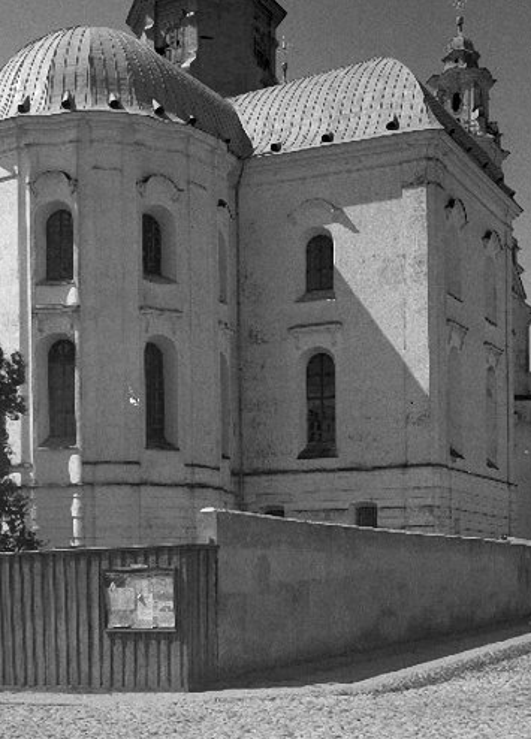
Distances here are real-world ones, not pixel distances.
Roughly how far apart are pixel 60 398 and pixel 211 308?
4.37m

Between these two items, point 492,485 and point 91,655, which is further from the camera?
point 492,485

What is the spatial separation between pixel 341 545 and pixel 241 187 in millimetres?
16051

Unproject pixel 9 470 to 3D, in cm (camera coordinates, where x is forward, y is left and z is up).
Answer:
(2523, 494, -195)

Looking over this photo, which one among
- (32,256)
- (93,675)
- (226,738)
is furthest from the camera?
(32,256)

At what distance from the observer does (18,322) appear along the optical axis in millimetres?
28404

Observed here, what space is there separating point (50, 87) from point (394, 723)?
20515 millimetres

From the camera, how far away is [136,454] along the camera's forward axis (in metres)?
28.2

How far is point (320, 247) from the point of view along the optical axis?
3322cm

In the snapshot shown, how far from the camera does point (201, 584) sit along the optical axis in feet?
53.0

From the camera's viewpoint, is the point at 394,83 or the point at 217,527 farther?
the point at 394,83

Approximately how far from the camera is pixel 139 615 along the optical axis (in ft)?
52.1

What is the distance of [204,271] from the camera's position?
30.5 m

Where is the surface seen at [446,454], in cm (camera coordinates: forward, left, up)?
(3147, -431, -201)

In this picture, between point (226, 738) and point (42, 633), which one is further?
point (42, 633)

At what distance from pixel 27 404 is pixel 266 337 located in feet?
24.0

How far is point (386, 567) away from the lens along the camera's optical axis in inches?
821

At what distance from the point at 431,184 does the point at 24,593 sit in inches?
723

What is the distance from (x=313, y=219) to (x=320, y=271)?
1.35m

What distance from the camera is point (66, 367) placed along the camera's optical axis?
28614 mm

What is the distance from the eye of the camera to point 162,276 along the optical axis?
98.1ft

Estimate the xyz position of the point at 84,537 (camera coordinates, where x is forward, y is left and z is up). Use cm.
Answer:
(2753, 380, -353)

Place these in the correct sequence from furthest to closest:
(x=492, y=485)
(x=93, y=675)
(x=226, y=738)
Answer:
(x=492, y=485) → (x=93, y=675) → (x=226, y=738)
